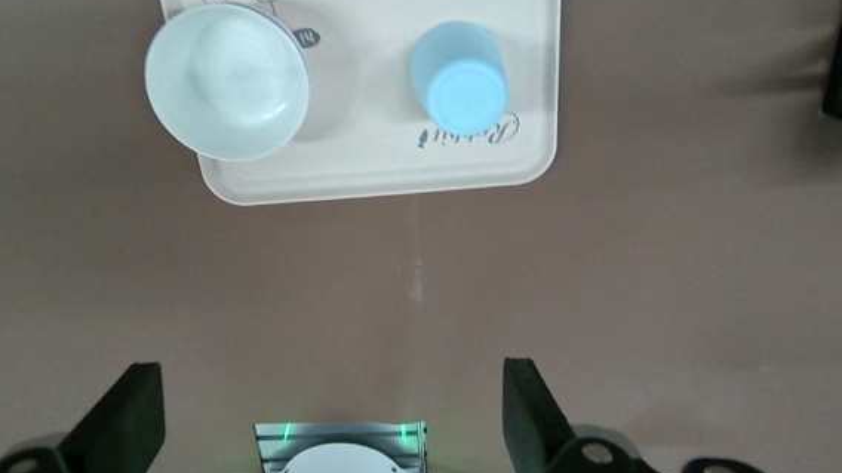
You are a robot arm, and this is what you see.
Jaw opening for the light blue cup (meters)?
0.063m.

How far does the light blue cup lie from the point of view of this shot (meters)?
0.385m.

